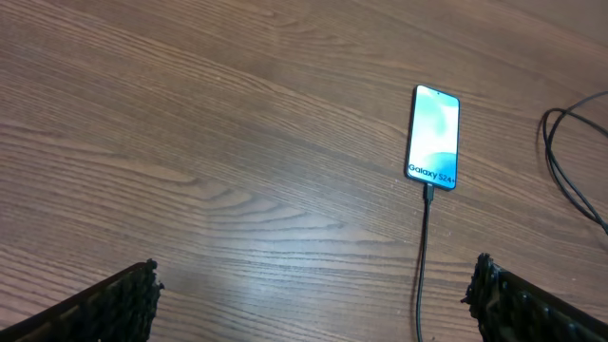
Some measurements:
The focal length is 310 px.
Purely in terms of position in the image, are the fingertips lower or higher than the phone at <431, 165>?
lower
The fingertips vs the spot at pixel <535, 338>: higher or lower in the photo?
higher
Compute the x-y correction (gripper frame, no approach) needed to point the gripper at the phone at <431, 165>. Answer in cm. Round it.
18 cm to the right / 11 cm down
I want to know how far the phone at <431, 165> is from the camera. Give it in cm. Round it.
43 cm
